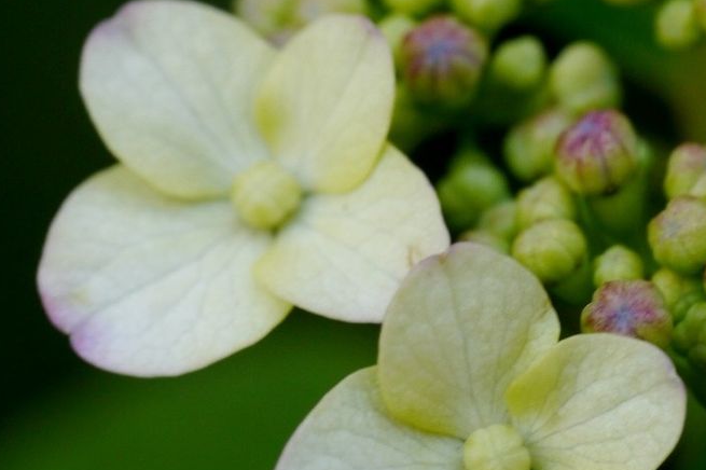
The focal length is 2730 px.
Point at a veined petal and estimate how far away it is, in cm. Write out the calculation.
Location: (152, 279)
Edges: (46, 243), (279, 320)
Span in pixels = sqrt((279 - 46)^2 + (320 - 243)^2) = 245 px
Actual span: about 1.5 cm
Depth = focal length * actual span / span in pixels = 2730 * 1.5 / 245 = 16.7 cm
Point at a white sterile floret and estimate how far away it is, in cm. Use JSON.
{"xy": [484, 457], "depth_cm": 15.5}
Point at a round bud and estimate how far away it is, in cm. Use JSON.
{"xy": [442, 60], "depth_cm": 17.4}
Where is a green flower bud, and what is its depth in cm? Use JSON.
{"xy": [628, 313], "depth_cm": 15.6}
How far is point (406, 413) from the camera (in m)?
0.15
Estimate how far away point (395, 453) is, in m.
0.16
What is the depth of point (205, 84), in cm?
17.3
